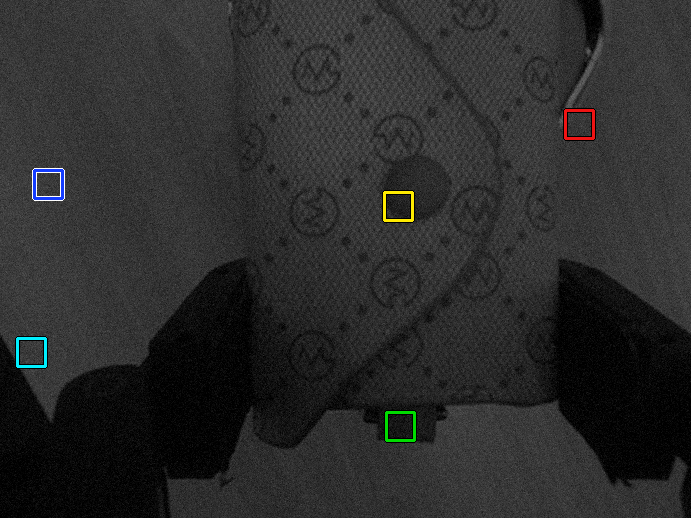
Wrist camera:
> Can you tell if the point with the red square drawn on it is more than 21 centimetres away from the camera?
Yes.
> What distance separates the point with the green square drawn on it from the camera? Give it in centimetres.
Approx. 8.0 centimetres.
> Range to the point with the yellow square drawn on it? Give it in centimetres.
Approx. 7.0 centimetres.
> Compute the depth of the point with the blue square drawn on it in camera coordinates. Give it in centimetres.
Approx. 22.3 centimetres.
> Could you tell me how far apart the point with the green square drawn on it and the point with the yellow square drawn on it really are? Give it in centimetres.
Approx. 3.8 centimetres.
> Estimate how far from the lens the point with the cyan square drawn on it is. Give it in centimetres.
Approx. 22.7 centimetres.
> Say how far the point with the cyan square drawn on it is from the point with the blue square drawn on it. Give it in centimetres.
Approx. 8.1 centimetres.
